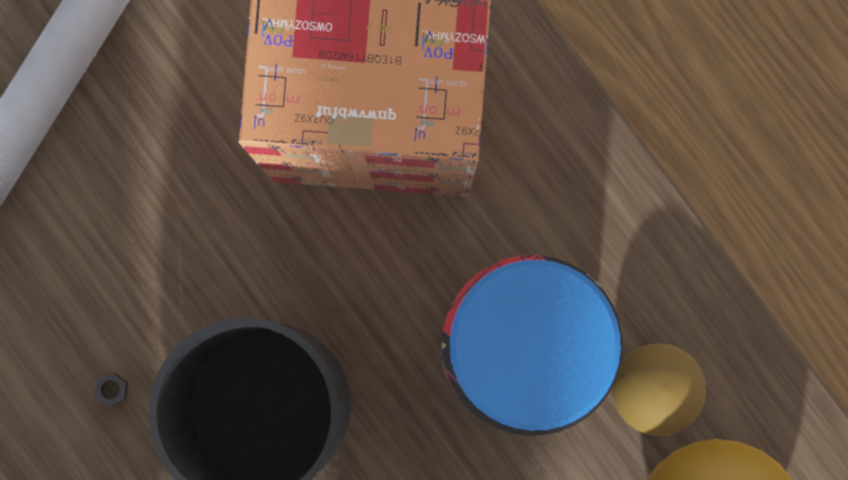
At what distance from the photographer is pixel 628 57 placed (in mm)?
1498

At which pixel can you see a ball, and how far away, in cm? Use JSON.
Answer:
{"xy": [659, 389], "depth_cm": 80.1}

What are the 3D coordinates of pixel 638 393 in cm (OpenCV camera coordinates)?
(9.0, 6.5, 80.4)

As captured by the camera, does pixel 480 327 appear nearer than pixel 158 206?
Yes

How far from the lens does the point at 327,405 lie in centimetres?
83.6

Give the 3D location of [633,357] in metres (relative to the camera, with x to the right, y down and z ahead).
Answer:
(0.089, 0.050, 0.813)

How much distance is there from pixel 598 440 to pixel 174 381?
7.66 inches

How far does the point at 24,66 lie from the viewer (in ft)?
2.717

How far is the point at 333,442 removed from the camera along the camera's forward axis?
72.7 centimetres

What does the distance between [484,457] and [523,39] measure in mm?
186

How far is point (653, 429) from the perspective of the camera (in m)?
0.809

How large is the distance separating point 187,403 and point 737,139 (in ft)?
2.531

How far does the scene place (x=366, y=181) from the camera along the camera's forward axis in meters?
0.808

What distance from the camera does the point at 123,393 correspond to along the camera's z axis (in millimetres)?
834

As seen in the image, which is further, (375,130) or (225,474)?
(225,474)

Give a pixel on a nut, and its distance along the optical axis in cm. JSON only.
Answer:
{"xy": [101, 394], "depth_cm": 83.4}

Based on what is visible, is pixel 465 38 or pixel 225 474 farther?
pixel 225 474

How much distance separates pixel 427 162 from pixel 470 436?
0.174m

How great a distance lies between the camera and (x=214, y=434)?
0.835 meters
